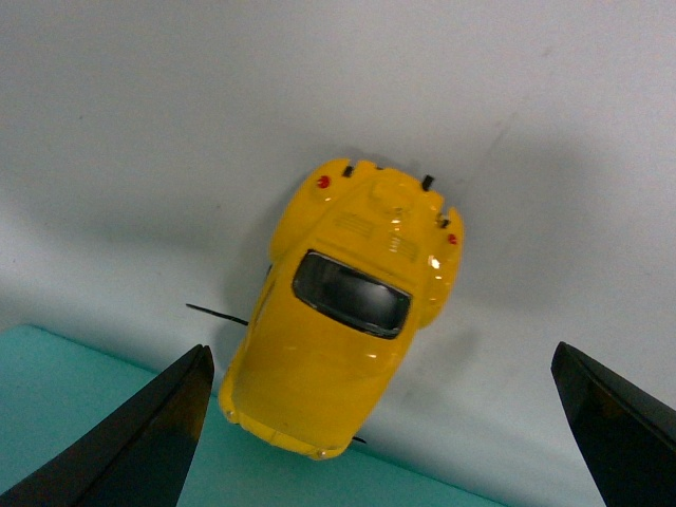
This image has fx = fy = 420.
end effector aim correction toward the yellow beetle toy near (x=349, y=318) (meters; positive means right and up) = (-0.006, +0.013)
